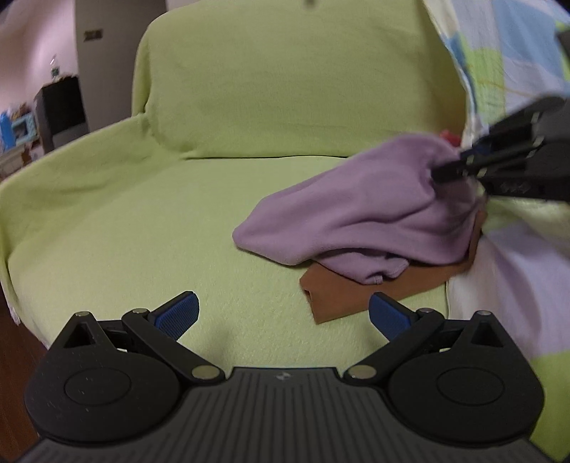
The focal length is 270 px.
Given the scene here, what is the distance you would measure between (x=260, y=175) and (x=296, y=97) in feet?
0.607

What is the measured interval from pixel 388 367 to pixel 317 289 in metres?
0.150

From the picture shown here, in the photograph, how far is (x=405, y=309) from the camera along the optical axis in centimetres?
10.7

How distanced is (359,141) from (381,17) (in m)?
0.264

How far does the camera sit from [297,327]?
0.638 ft

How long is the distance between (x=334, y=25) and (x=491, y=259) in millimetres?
490

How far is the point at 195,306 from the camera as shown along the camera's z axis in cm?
13.3

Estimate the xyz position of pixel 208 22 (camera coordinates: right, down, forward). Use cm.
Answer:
(-19.1, -52.2, 48.7)

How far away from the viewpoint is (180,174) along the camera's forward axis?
555mm

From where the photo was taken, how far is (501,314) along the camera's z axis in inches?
4.94

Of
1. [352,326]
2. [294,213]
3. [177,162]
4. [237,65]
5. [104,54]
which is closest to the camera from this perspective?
[352,326]

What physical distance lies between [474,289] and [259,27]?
23.85 inches

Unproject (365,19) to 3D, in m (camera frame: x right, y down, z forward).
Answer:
(0.152, -0.407, 0.368)

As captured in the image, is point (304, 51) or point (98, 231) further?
point (304, 51)

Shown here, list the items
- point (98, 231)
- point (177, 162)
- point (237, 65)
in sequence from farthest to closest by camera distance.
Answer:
1. point (177, 162)
2. point (237, 65)
3. point (98, 231)

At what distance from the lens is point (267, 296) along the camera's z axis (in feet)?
0.742

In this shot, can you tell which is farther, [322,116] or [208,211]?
[322,116]

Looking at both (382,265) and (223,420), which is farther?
(382,265)

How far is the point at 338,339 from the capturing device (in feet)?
0.587

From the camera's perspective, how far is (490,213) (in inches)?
8.03

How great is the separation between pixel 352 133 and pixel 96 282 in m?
0.502

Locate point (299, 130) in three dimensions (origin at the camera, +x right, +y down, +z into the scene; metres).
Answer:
(0.030, -0.215, 0.526)

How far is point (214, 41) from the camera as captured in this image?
0.502 m
